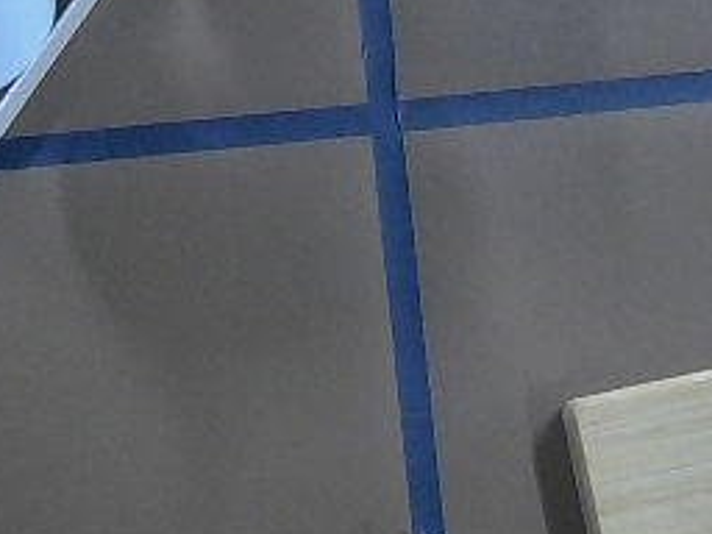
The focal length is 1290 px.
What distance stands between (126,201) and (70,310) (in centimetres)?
3.7

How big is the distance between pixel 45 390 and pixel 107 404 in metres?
0.019

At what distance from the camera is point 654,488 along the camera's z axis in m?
0.380

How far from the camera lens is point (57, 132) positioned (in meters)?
0.405

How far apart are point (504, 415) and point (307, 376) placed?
6.2 cm

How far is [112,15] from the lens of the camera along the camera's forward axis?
41.0cm

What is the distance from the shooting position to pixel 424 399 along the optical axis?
396mm

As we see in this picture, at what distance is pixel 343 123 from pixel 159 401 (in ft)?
0.337

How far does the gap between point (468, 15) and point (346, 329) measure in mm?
105

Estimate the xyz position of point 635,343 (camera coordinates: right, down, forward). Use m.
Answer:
(0.086, 0.024, 0.398)

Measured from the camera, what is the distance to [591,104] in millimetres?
408

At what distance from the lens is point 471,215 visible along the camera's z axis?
0.403 m

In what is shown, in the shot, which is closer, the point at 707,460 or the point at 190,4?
the point at 707,460

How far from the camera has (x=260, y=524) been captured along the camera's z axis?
0.390m

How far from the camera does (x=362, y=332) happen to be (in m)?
0.398

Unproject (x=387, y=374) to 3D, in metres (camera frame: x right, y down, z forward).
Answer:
(0.010, 0.033, 0.397)

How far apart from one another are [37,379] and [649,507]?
189 mm

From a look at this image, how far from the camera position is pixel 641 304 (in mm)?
400

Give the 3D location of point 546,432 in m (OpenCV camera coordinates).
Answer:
(0.059, 0.051, 0.395)
